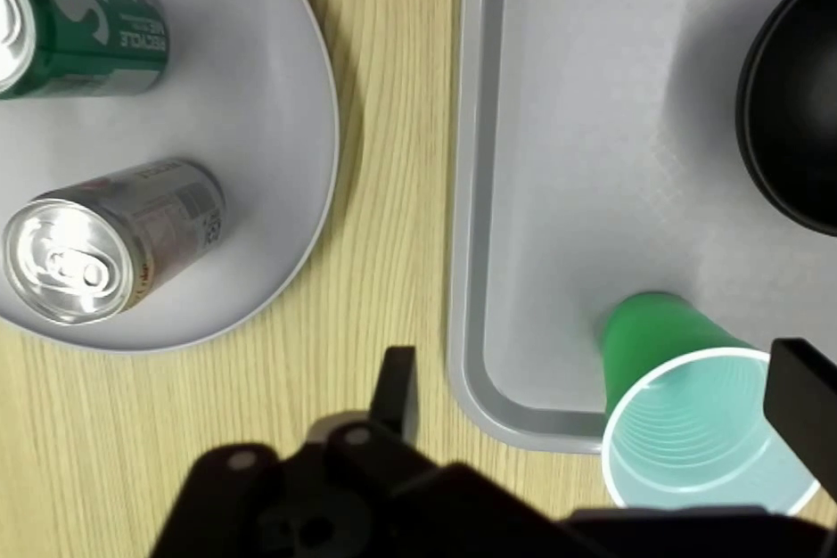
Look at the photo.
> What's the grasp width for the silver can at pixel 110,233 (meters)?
Best guess: 0.057 m.
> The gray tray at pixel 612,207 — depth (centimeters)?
It's roughly 35.4 cm from the lens.
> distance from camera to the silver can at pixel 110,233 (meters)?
The depth is 0.261 m.
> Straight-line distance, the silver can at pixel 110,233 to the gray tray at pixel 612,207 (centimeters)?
Approximately 24.1 cm.
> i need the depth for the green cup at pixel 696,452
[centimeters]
Estimated at 32.4 cm.
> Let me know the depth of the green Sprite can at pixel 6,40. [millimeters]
Somewhere near 237 mm.
